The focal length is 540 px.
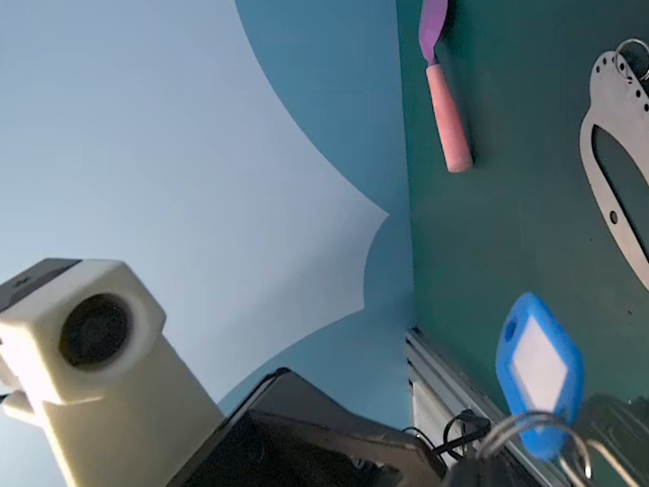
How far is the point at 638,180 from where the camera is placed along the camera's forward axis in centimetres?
28.1

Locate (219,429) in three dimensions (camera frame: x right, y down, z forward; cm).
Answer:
(-3.2, 5.8, 21.1)

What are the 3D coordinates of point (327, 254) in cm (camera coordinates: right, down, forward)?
(1.3, 1.0, 77.1)

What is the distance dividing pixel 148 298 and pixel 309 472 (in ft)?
0.257

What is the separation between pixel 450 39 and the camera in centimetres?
52.1

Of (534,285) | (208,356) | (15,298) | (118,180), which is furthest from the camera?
(208,356)

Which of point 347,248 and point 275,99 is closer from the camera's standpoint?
point 275,99

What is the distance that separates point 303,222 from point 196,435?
550 millimetres

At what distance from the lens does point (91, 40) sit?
0.684 meters

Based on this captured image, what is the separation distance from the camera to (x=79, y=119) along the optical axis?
0.697 meters

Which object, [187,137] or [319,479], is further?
[187,137]

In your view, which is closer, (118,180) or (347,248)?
(118,180)

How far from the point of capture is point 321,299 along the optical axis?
2.564 ft

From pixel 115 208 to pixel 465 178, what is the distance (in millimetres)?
420

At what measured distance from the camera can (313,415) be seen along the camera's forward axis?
197 millimetres

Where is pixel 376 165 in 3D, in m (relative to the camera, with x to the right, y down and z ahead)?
(0.077, -0.104, 0.756)

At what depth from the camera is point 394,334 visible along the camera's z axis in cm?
80.9

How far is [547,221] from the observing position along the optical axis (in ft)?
1.270

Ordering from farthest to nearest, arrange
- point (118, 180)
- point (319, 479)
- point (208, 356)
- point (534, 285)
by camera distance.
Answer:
point (208, 356) → point (118, 180) → point (534, 285) → point (319, 479)

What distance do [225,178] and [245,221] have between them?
56 mm

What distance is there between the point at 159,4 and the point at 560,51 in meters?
0.512

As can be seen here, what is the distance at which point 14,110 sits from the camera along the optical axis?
0.686 meters

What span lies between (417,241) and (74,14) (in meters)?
0.460
